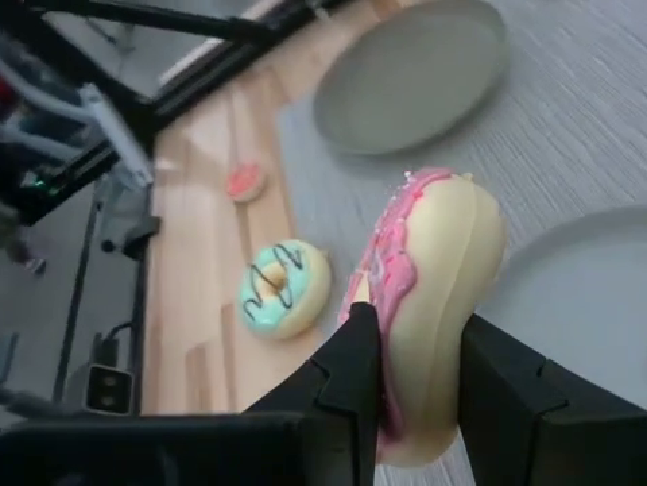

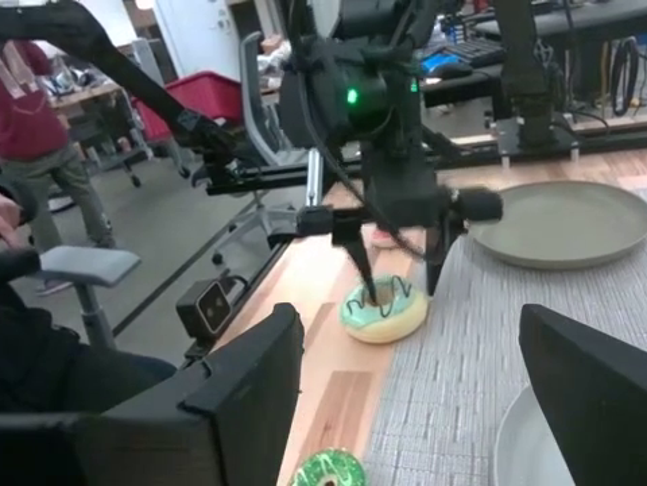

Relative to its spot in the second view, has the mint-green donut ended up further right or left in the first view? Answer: left
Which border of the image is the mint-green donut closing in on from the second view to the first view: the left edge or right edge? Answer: left edge
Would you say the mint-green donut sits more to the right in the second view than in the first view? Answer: yes
